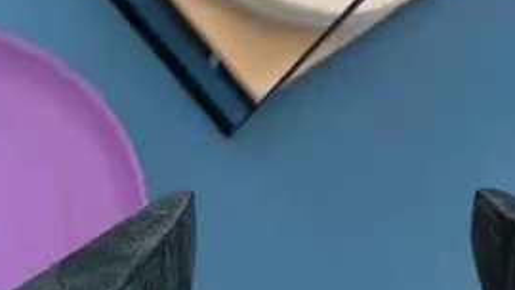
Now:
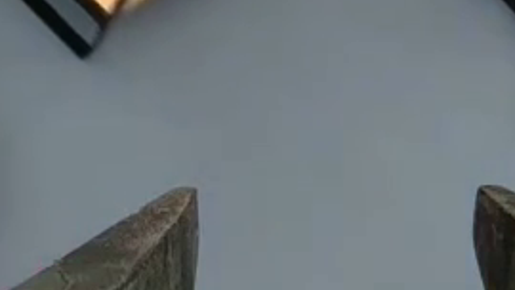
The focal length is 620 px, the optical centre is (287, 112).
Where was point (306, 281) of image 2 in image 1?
out of view
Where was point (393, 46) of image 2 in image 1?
[512, 131]
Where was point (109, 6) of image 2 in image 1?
[262, 94]
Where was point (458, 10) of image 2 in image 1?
out of view
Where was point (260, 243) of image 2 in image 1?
out of view
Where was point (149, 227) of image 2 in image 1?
on the gripper
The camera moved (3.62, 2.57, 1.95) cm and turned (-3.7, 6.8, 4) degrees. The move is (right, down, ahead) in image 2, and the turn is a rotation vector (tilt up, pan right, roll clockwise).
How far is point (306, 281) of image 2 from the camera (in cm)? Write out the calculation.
Match in image 1: out of view, so can't triangulate
Depth by eye: about 36.3 cm
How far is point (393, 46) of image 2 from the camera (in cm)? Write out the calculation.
Match in image 1: (512, 131)
Lens distortion: small
With the camera's turn undone = (512, 131) rotated by (3.7, -6.8, -4) degrees = (431, 78)
Shift in x = 431 - 393 = 38 px
Pixels from centre = 431 - 287 = 144 px
Depth = (focal length * move right - pixels from centre * move ahead) / shift = (620 * 3.62 - 144 * 1.95) / 38 = (2244.4 - 280.8) / 38 = 1963.6 / 38 = 51.7 cm
